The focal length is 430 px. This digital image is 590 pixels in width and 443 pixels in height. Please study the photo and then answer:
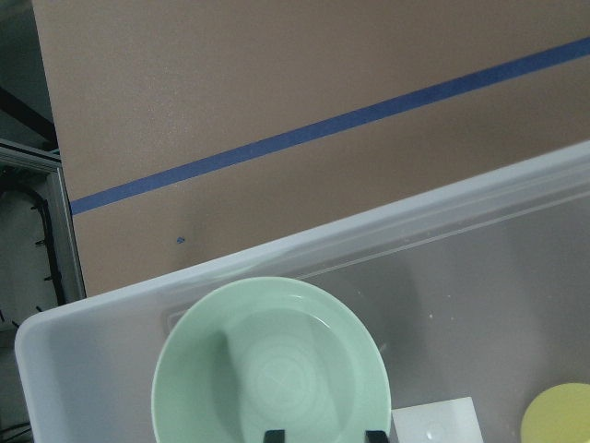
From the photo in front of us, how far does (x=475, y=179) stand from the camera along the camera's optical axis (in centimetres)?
24.7

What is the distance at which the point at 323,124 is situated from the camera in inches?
10.62

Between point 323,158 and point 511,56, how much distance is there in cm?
12.3

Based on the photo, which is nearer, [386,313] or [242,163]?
[386,313]

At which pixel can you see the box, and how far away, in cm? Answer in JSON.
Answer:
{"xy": [93, 323], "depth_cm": 29.5}

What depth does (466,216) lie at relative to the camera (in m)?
0.246

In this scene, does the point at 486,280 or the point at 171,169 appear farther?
the point at 171,169

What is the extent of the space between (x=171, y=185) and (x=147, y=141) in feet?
0.120

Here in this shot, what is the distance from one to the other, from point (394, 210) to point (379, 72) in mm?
86

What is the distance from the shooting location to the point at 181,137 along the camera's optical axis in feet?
0.955

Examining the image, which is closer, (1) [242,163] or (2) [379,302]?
(2) [379,302]

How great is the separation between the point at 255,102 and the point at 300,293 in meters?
0.132

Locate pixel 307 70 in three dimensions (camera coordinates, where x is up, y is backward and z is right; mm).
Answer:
(98, -274, 8)

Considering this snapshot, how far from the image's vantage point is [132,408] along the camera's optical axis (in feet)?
0.934

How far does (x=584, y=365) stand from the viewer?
0.748 ft

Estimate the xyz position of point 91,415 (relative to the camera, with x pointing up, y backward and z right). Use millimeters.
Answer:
(-130, -291, -139)

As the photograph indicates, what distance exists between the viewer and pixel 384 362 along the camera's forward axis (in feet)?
0.824

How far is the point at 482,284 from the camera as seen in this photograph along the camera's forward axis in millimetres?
242

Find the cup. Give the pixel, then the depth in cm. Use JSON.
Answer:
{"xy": [558, 420], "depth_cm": 22.7}
